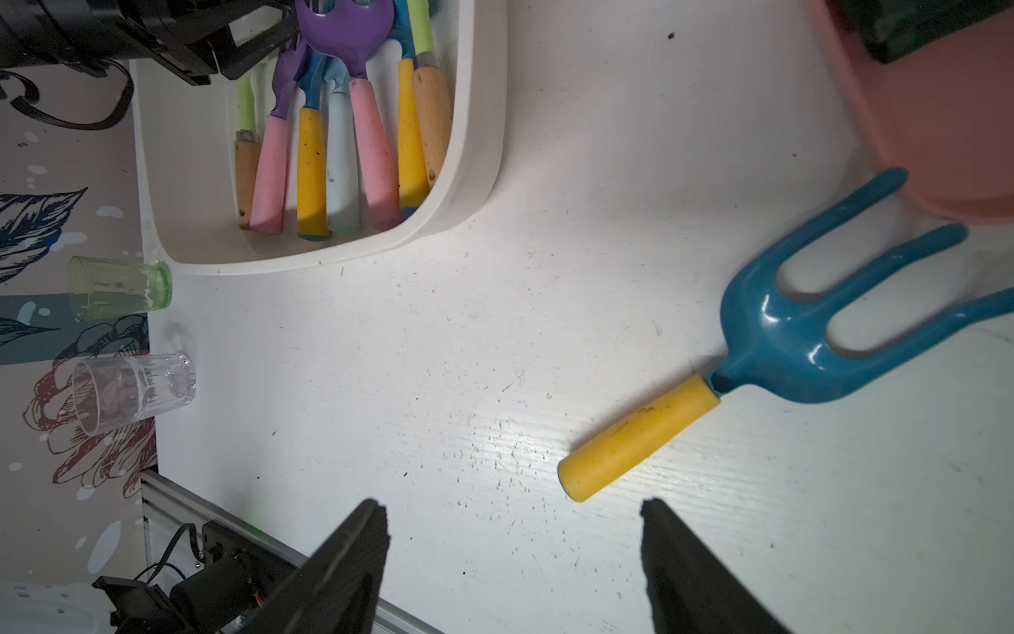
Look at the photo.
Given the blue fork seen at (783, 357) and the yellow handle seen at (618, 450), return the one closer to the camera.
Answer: the blue fork
